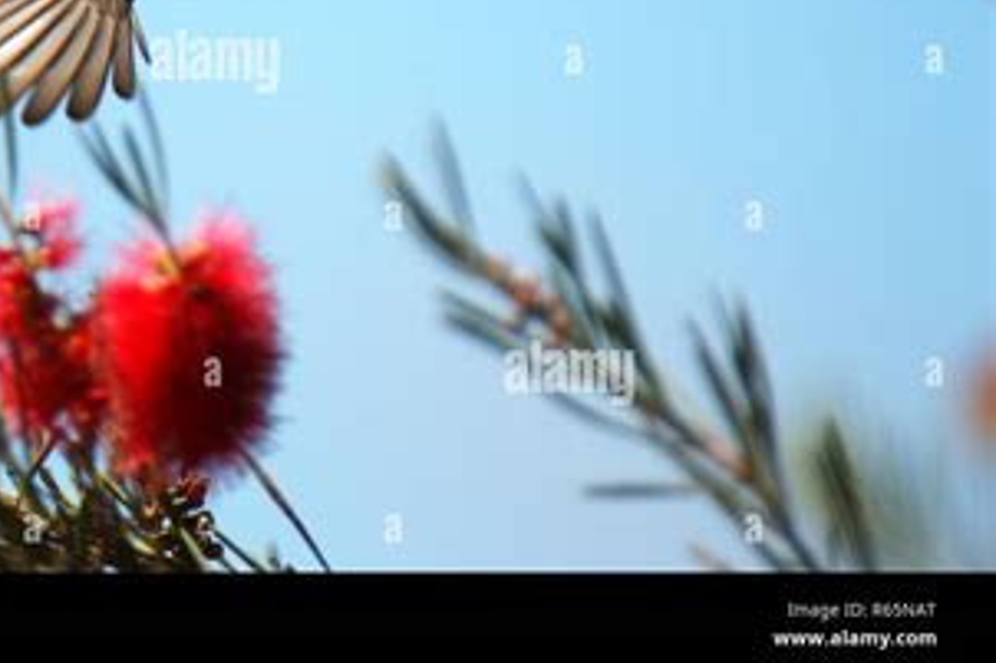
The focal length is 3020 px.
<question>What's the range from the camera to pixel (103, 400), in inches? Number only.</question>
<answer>32</answer>
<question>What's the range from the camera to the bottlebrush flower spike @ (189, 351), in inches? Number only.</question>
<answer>33</answer>
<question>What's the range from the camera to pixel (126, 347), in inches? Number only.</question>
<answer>32</answer>
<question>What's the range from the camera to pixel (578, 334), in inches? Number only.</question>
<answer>31</answer>
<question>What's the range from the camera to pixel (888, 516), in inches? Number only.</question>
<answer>32</answer>
